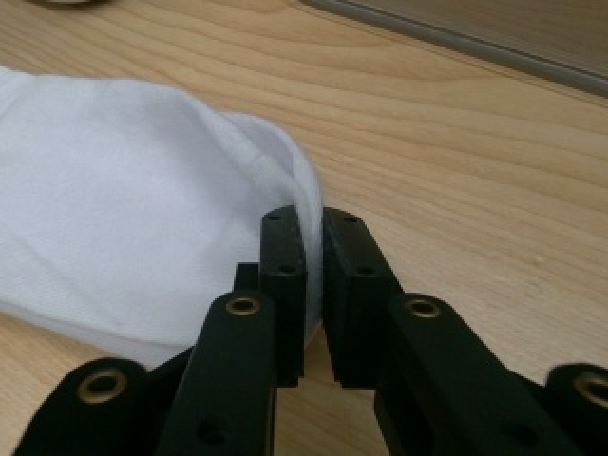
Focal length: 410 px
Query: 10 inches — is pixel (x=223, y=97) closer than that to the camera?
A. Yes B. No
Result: A
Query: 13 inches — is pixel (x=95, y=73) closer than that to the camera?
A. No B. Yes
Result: B
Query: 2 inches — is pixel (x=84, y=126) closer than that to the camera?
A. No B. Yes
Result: A
